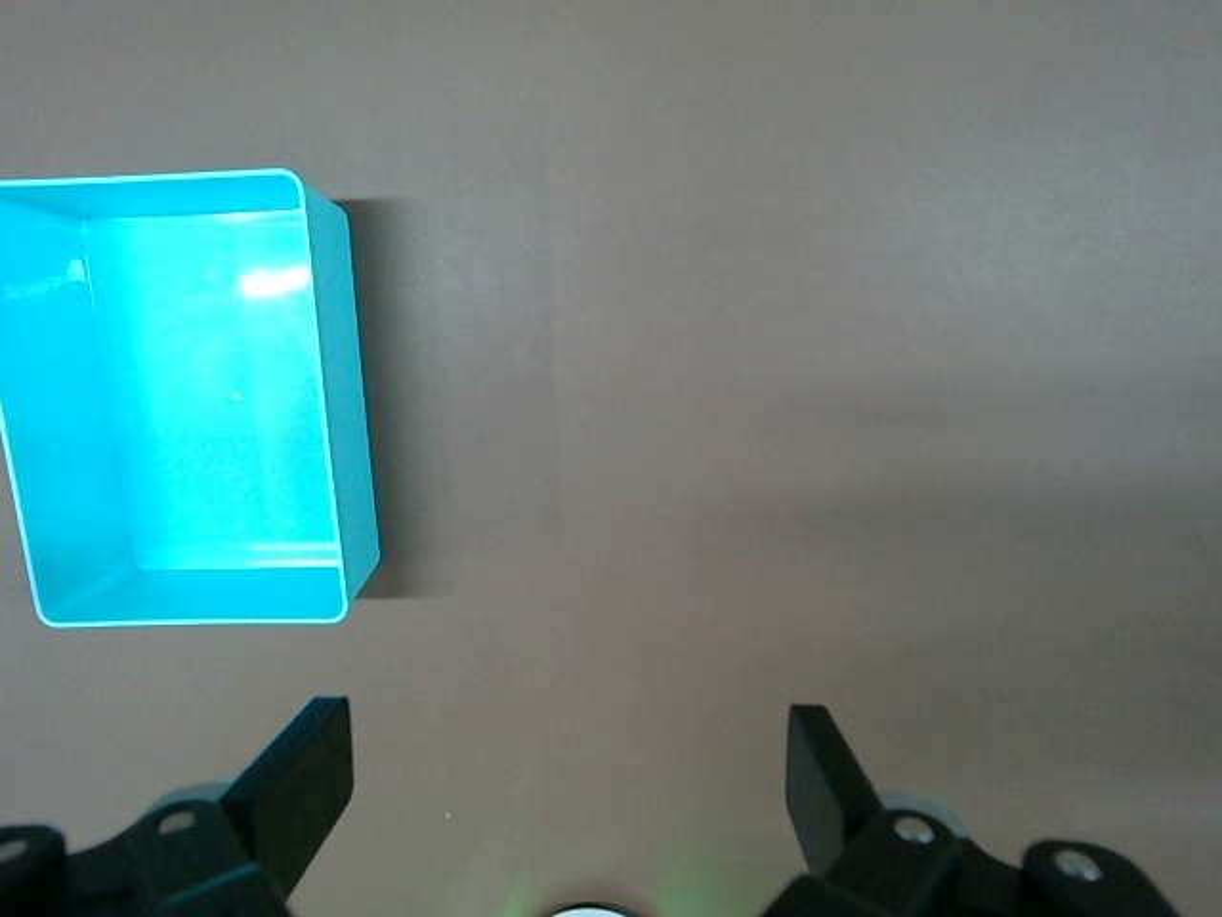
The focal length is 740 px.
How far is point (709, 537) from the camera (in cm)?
63.1
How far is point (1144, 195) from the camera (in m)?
0.567
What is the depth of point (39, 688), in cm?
67.7
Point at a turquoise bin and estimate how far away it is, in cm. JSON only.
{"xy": [184, 392], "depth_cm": 62.0}
